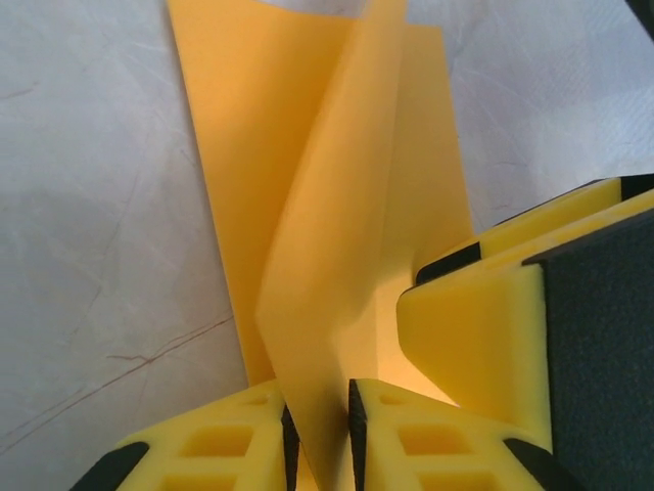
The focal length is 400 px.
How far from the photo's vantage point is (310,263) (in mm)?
97

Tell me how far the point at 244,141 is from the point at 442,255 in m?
0.07

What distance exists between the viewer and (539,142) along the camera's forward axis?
17.1cm

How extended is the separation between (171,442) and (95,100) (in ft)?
0.21

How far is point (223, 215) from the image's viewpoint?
0.09 m

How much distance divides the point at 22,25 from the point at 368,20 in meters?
0.08

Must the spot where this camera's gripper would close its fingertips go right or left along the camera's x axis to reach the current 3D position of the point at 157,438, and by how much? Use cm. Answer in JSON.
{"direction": "left", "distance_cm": 2.7}

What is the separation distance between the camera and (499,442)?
0.06 metres

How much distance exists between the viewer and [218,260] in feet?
0.30

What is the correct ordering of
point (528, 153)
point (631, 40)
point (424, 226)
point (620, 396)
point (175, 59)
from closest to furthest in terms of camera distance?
point (620, 396), point (175, 59), point (424, 226), point (528, 153), point (631, 40)

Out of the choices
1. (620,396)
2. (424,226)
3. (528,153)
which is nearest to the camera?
(620,396)

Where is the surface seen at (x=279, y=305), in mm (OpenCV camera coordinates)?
(-10, 13, 92)

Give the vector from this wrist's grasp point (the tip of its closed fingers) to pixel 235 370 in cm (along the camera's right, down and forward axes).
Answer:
(-2.1, -0.6, 0.0)

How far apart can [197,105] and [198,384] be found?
0.200 feet

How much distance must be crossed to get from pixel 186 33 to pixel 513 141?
0.425ft

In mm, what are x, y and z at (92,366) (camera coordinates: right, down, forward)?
(-44, 23, 76)

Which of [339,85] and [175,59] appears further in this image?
[339,85]

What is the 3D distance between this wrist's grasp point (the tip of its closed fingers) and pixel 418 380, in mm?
46

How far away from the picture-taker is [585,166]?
19.6 cm

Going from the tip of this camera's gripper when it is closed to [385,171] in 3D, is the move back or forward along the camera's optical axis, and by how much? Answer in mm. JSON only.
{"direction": "forward", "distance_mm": 23}

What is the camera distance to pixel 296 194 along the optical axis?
0.10 meters

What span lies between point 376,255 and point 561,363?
0.191 feet

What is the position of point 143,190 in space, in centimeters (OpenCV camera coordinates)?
(-3.6, -1.1, 8.2)

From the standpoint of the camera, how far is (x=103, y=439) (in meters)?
0.08

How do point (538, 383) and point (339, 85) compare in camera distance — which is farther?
point (339, 85)

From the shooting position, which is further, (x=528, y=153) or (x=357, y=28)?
(x=528, y=153)

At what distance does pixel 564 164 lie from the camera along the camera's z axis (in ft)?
0.60
